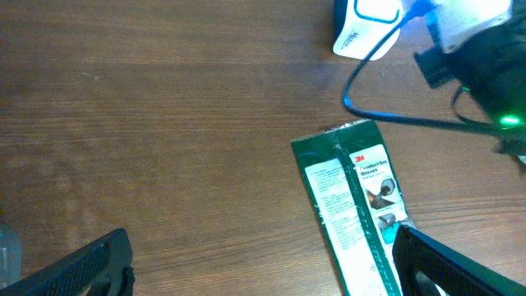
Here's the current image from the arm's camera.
Sideways direction for the white barcode scanner at x=366, y=17 to reach alignment with the gripper, in image terms: left.
Vertical direction of the white barcode scanner at x=366, y=17 from the long green packet at x=342, y=155 in the frame: up
The gripper backs away from the long green packet at x=342, y=155 by moving to the left.
